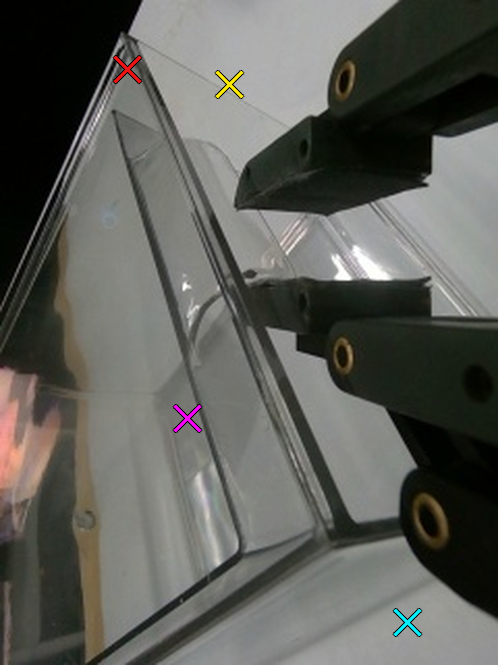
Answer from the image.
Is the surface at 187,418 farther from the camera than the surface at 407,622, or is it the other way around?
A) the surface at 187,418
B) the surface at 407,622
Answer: A)
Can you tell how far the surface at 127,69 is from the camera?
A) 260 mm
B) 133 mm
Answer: B)
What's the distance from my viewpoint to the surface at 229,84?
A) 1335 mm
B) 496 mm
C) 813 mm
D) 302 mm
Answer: D)
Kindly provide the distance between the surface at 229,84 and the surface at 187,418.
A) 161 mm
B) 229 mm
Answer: B)
